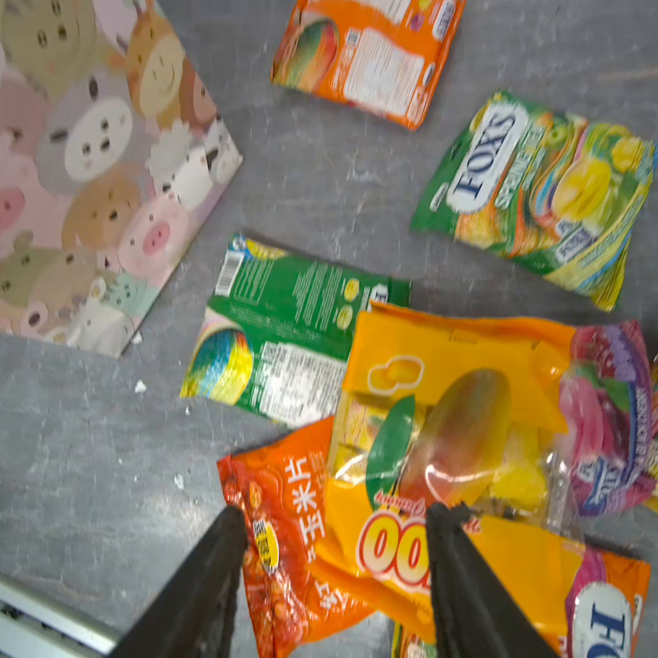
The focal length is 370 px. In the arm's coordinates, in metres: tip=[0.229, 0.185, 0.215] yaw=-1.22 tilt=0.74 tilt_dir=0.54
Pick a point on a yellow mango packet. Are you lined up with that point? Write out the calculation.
Yellow mango packet: pixel (451, 426)
Going straight down, the gripper lands at: (363, 469)
Error right in the picture ≈ 0.047 m
Error up in the picture ≈ 0.022 m
Picture right, in the arm's axes = (cos(yaw), sin(yaw)) = (cos(-1.22), sin(-1.22)) = (0.344, -0.939)
Picture up, in the arm's axes = (-sin(yaw), cos(yaw)) = (0.939, 0.344)
Move = error right · picture right + error up · picture up = 0.047 · (0.344, -0.939) + 0.022 · (0.939, 0.344) = (0.037, -0.037) m
New position = tip + move = (0.229, 0.185) + (0.037, -0.037) = (0.266, 0.148) m
Distance to move = √(0.037² + (-0.037)²) = 0.052 m
Lined up (within 0.02 m)? 0.052 ≥ 0.02, so no
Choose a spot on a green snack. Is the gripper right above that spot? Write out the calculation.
Green snack: pixel (271, 352)
Going straight down, the gripper lands at: (363, 469)
Error right in the picture ≈ -0.073 m
Error up in the picture ≈ 0.073 m
Picture right, in the arm's axes = (cos(yaw), sin(yaw)) = (cos(-1.22), sin(-1.22)) = (0.344, -0.939)
Picture up, in the arm's axes = (-sin(yaw), cos(yaw)) = (0.939, 0.344)
Move = error right · picture right + error up · picture up = -0.073 · (0.344, -0.939) + 0.073 · (0.939, 0.344) = (0.043, 0.094) m
New position = tip + move = (0.229, 0.185) + (0.043, 0.094) = (0.272, 0.279) m
Distance to move = √(0.043² + 0.094²) = 0.103 m
Lined up (within 0.02 m)? 0.103 ≥ 0.02, so no
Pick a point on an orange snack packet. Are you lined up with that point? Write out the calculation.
Orange snack packet: pixel (363, 53)
Going straight down, the gripper lands at: (363, 469)
Error right in the picture ≈ 0.004 m
Error up in the picture ≈ 0.322 m
Picture right, in the arm's axes = (cos(yaw), sin(yaw)) = (cos(-1.22), sin(-1.22)) = (0.344, -0.939)
Picture up, in the arm's axes = (-sin(yaw), cos(yaw)) = (0.939, 0.344)
Move = error right · picture right + error up · picture up = 0.004 · (0.344, -0.939) + 0.322 · (0.939, 0.344) = (0.304, 0.107) m
New position = tip + move = (0.229, 0.185) + (0.304, 0.107) = (0.533, 0.292) m
Distance to move = √(0.304² + 0.107²) = 0.322 m
Lined up (within 0.02 m)? 0.322 ≥ 0.02, so no
